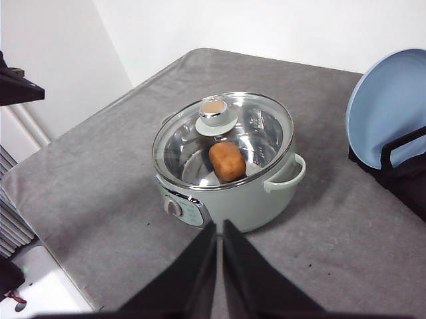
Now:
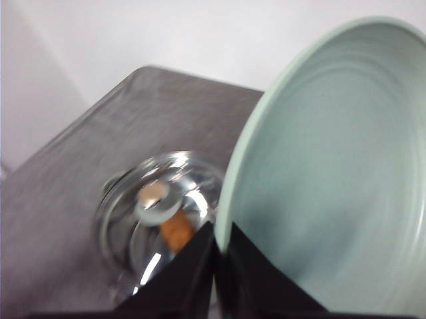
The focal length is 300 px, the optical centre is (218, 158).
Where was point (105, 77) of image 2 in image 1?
[158, 64]
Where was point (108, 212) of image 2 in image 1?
[166, 139]
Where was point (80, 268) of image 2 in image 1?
[132, 200]
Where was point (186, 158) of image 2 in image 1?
[242, 95]
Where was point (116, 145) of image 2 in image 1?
[168, 108]
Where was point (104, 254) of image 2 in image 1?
[162, 168]
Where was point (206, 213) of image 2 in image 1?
[255, 155]
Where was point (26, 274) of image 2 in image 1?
[81, 204]
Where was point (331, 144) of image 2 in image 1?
out of view
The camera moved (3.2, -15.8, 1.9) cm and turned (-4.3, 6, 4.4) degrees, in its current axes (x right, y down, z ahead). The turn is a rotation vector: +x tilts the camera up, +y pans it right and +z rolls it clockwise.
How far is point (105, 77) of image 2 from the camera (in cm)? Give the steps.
Same point in image 1: (158, 64)
Lens distortion: small
With the camera's turn undone = (158, 64) rotated by (4.3, -6, -4.4) degrees = (114, 42)
Shift in y = 42 − 77 = -35 px
Pixels from centre = 42 − 158 = -116 px
Depth = (focal length × move down − pixels from centre × move ahead) / shift = (300 × (-15.8) − (-116) × 1.9) / (-35) = (-4740 − (-220.4)) / (-35) = -4519.6 / (-35) = 129.1 cm
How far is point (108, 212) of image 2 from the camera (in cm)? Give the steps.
Same point in image 1: (166, 139)
Lens distortion: small
With the camera's turn undone = (166, 139) rotated by (4.3, -6, -4.4) degrees = (130, 121)
Shift in y = 121 − 212 = -91 px
Pixels from centre = 121 − 158 = -37 px
Depth = (focal length × move down − pixels from centre × move ahead) / shift = (300 × (-15.8) − (-37) × 1.9) / (-91) = (-4740 − (-70.3)) / (-91) = -4669.7 / (-91) = 51.3 cm
